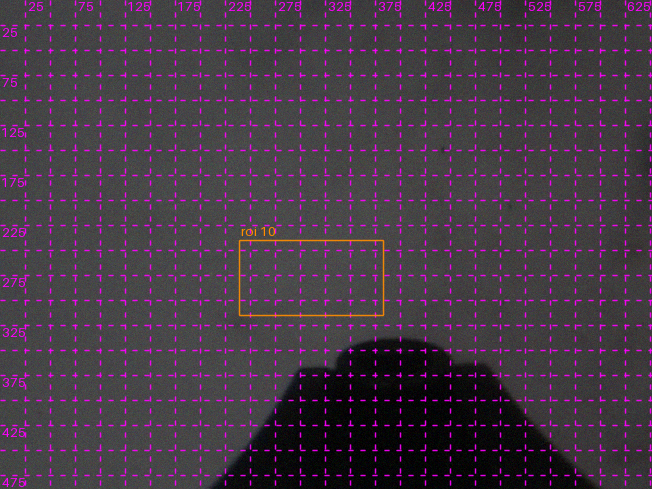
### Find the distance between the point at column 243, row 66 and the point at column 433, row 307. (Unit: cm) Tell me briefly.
Around 10.5 cm.

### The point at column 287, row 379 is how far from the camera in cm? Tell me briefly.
That's 25.9 cm.

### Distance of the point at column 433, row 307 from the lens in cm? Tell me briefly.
I'd say 25.3 cm.

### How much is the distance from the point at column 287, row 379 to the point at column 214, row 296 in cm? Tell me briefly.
Best guess: 3.8 cm.

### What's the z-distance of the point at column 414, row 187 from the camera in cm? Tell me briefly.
The point at column 414, row 187 sits about 25.4 cm away.

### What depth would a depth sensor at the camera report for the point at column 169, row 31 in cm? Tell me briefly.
26.5 cm, roughly.

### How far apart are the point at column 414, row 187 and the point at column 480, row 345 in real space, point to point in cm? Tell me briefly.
approx 5.8 cm

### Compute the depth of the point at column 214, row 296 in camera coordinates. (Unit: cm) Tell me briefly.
Its depth is about 26.2 cm.

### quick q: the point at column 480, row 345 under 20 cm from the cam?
No

